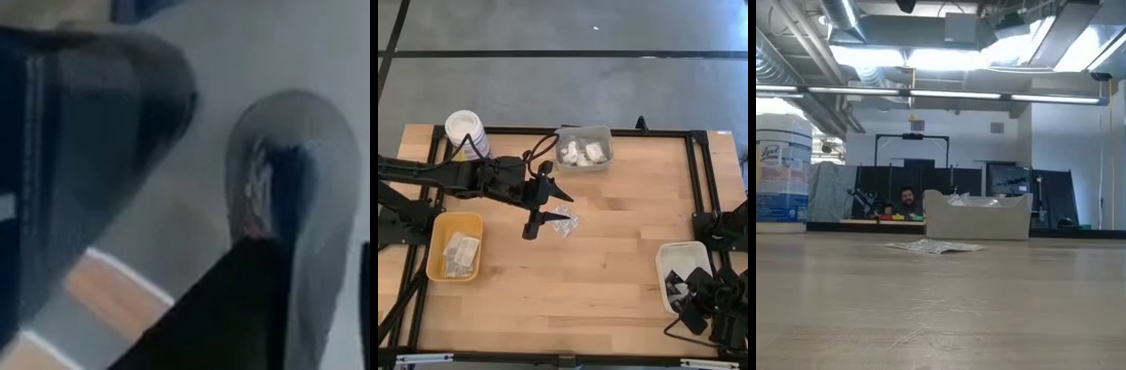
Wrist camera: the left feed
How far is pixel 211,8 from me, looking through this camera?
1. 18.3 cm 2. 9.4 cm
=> 1
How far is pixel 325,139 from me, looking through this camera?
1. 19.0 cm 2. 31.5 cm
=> 1
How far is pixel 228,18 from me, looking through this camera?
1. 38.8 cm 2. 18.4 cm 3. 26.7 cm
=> 2
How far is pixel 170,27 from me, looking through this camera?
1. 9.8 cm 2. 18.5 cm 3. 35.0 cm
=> 2
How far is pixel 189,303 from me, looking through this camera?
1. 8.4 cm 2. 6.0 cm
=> 1
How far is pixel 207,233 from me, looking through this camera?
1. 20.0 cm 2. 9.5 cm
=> 1
